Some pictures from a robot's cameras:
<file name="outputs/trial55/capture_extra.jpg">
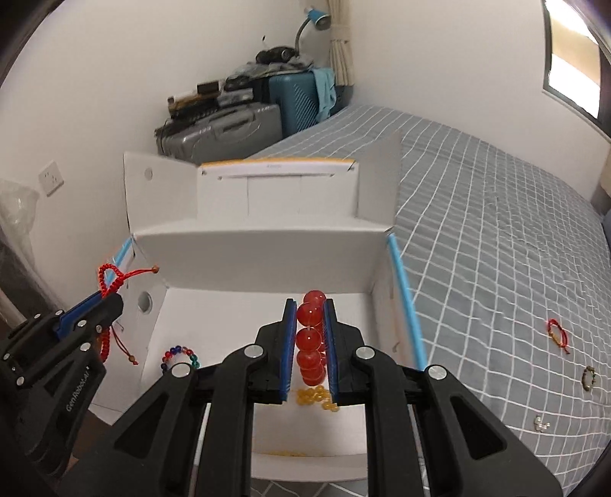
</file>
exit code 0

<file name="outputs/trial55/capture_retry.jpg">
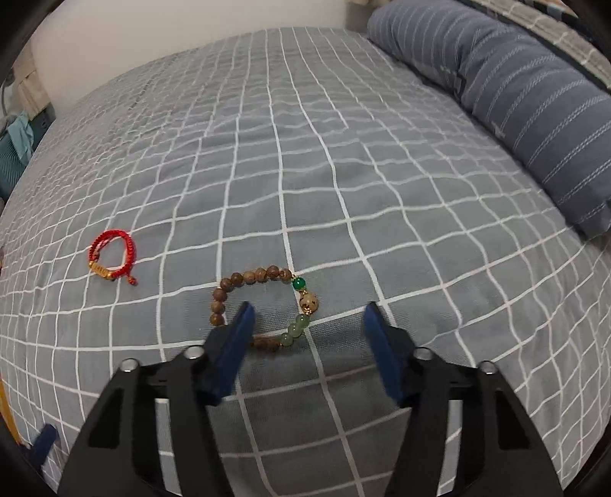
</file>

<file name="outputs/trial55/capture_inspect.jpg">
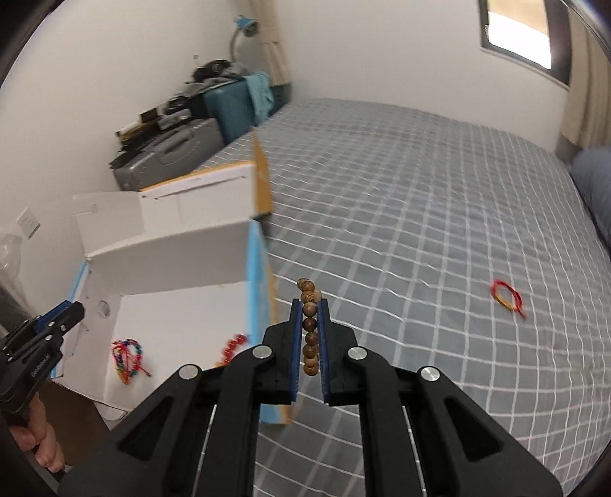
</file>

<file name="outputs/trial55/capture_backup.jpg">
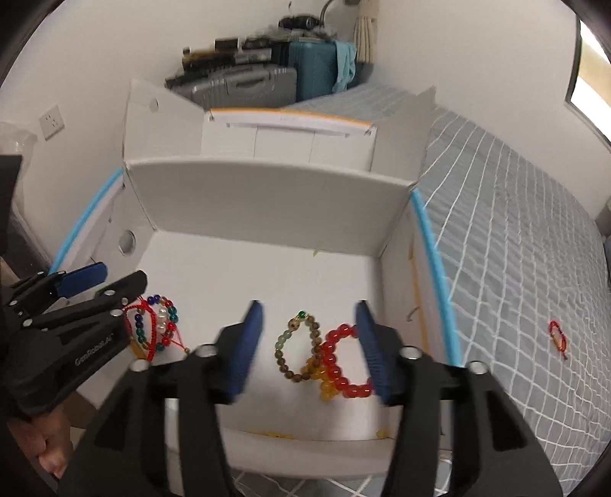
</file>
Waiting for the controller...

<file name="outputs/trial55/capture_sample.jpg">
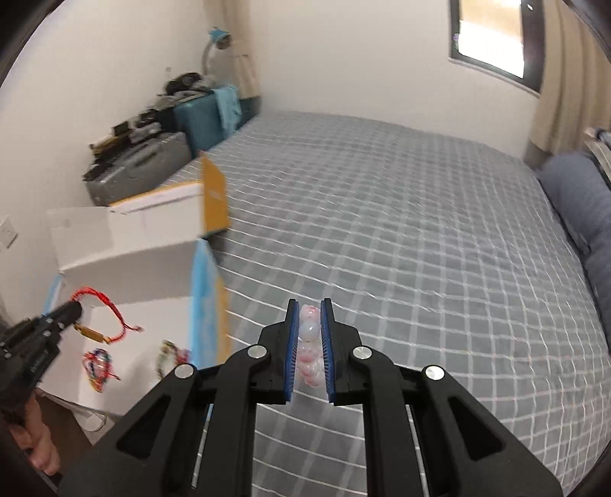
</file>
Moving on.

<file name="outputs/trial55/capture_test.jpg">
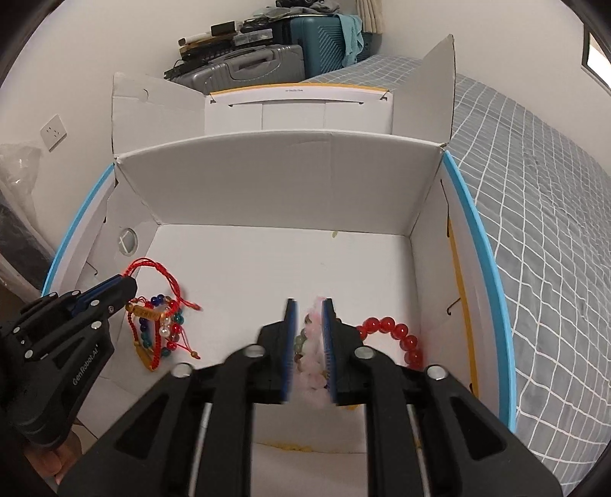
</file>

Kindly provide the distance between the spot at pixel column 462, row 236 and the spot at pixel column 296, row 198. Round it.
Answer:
The spot at pixel column 462, row 236 and the spot at pixel column 296, row 198 are 6 inches apart.
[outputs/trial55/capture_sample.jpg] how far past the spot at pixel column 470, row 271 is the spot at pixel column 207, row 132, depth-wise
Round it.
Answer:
The spot at pixel column 207, row 132 is farther from the camera than the spot at pixel column 470, row 271 by 20 inches.
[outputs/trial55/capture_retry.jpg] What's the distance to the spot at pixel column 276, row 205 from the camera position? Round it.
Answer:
The estimated depth of the spot at pixel column 276, row 205 from the camera is 7 inches.
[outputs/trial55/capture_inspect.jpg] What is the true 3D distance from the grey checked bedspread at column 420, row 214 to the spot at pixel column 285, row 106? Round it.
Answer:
Straight-line distance, the grey checked bedspread at column 420, row 214 to the spot at pixel column 285, row 106: 38 inches.
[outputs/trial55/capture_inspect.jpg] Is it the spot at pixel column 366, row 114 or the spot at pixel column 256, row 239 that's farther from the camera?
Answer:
Comparing the spot at pixel column 256, row 239 and the spot at pixel column 366, row 114, the more distant object is the spot at pixel column 366, row 114.
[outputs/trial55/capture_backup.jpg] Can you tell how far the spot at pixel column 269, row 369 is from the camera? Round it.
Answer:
From the lens, the spot at pixel column 269, row 369 is about 8 inches away.
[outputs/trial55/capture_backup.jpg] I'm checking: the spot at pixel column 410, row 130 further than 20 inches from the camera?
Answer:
no
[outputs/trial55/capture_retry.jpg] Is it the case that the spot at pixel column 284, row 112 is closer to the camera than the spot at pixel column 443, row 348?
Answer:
no
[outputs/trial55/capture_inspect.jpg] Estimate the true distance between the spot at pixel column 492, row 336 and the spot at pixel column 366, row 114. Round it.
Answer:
As the crow flies, the spot at pixel column 492, row 336 to the spot at pixel column 366, row 114 is 38 inches.
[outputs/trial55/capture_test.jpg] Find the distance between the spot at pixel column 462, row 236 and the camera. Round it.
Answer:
The spot at pixel column 462, row 236 is at a depth of 5 inches.
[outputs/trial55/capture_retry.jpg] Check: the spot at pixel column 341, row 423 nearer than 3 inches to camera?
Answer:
no
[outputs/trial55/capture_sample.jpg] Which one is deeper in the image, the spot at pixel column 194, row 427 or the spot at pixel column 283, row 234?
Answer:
Of the two, the spot at pixel column 283, row 234 and the spot at pixel column 194, row 427, the farther is the spot at pixel column 283, row 234.
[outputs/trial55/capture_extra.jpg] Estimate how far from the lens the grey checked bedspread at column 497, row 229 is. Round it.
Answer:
Looking through the camera, the grey checked bedspread at column 497, row 229 is about 18 inches away.
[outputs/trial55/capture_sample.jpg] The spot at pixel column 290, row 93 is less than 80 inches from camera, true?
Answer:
yes
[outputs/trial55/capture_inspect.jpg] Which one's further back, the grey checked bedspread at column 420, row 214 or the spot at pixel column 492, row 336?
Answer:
Between the grey checked bedspread at column 420, row 214 and the spot at pixel column 492, row 336, the object deeper in the scene is the grey checked bedspread at column 420, row 214.
